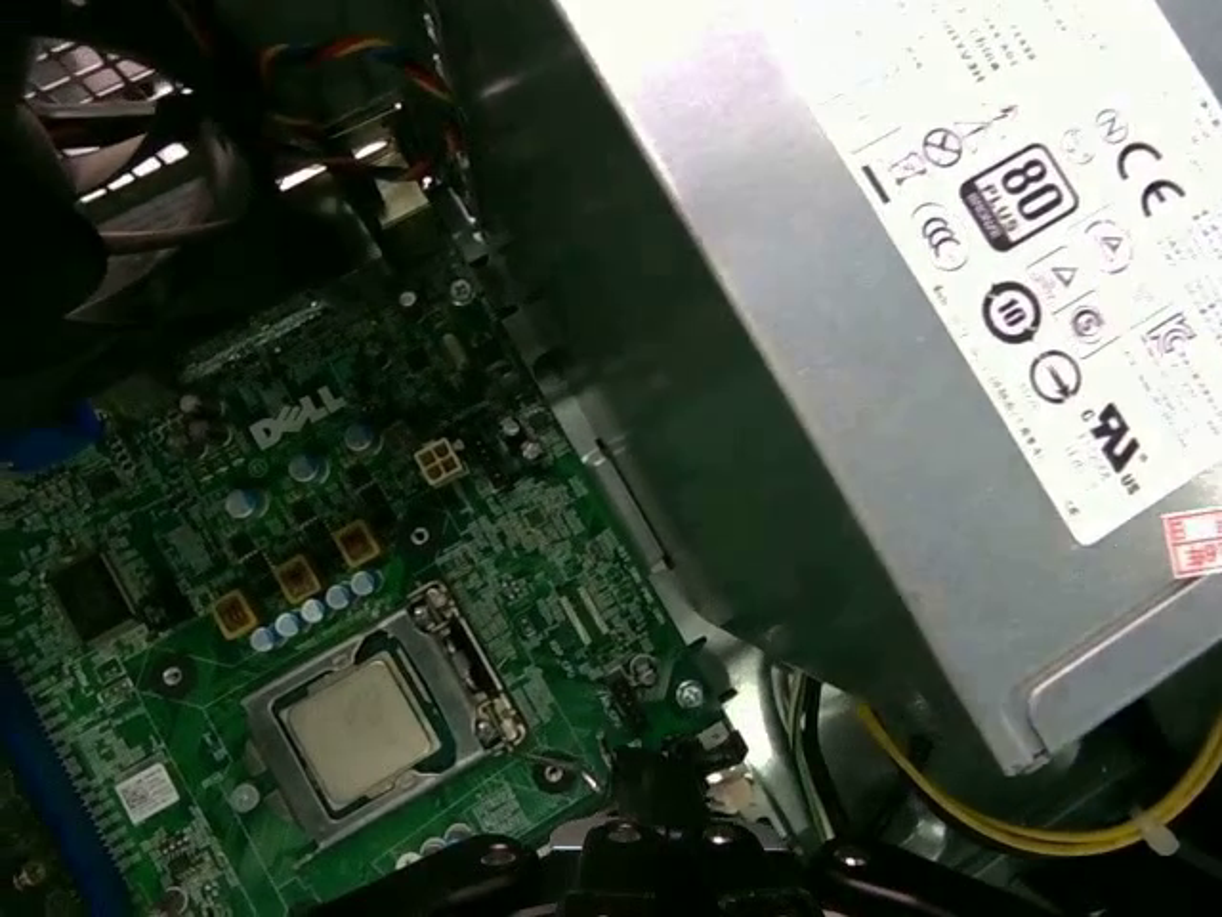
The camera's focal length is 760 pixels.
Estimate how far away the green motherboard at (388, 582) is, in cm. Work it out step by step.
True span ≈ 15.9 cm
Opposite edges: (57, 753), (588, 480)
Span in pixels = √((588 - 57)² + (753 - 480)²) = 597 px
Distance from the camera = focal length × true span / span in pixels = 760 × 15.9 / 597 = 20.2 cm
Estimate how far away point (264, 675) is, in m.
0.203
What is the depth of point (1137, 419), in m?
0.080
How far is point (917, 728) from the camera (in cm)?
9.4
